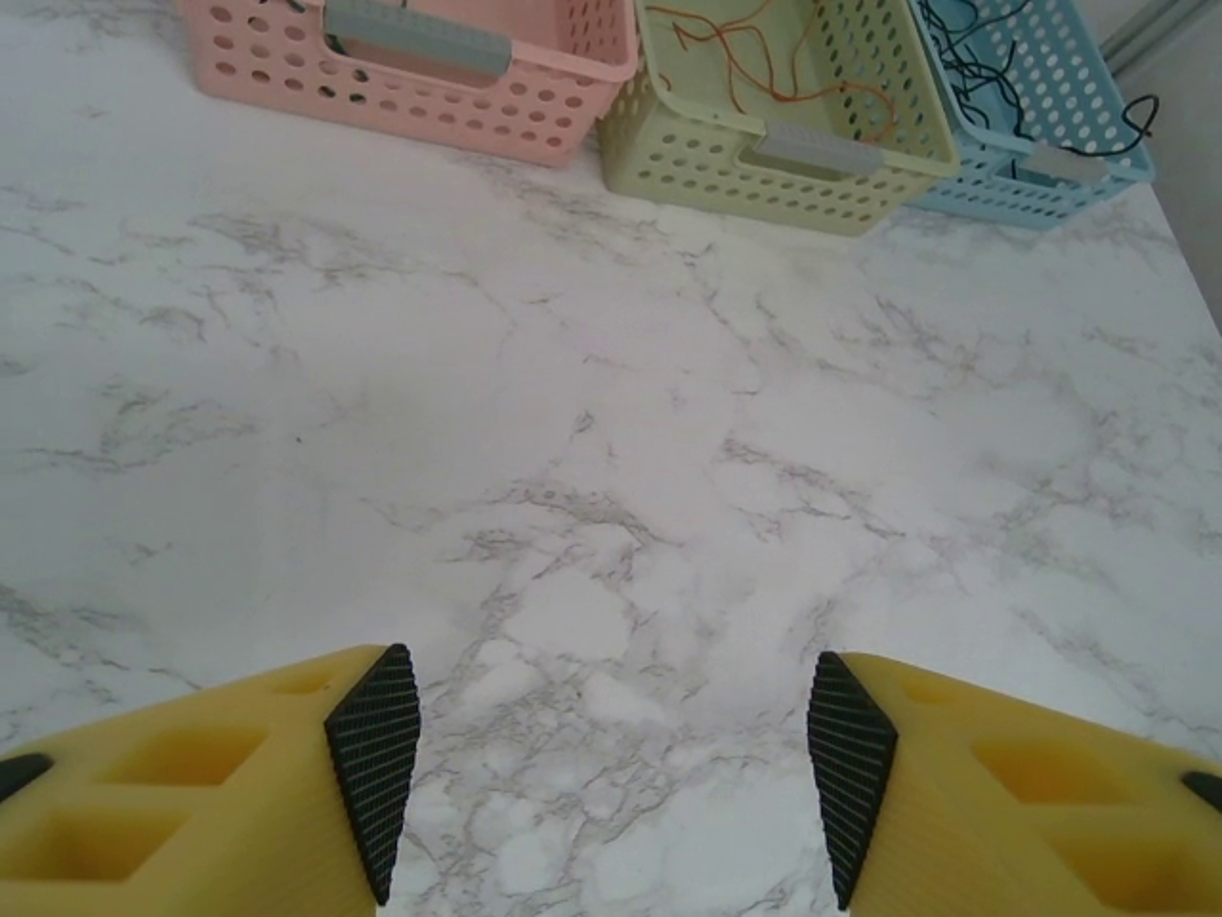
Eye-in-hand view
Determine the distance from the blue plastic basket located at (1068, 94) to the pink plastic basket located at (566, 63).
About 18.9 inches
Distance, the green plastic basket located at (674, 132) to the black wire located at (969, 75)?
About 15.9 inches
